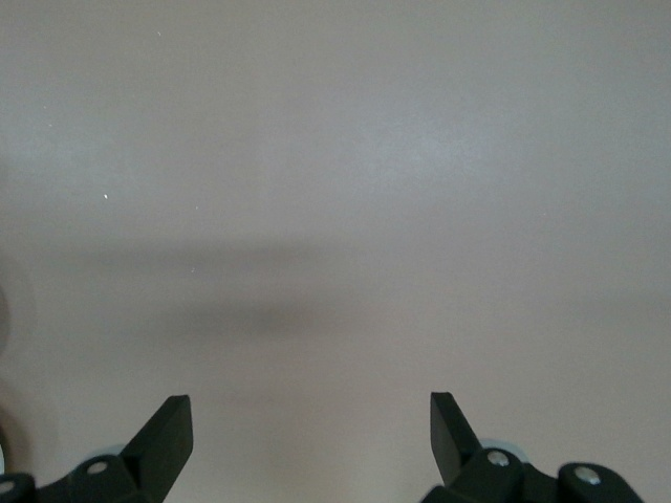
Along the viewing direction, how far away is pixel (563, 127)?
49.6 cm

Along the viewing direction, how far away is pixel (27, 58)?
49.6 cm

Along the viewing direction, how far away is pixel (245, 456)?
57.2 cm

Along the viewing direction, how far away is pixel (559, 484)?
9.8 cm

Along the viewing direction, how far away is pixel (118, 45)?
49.1 cm

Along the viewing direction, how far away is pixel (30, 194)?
52.2 cm

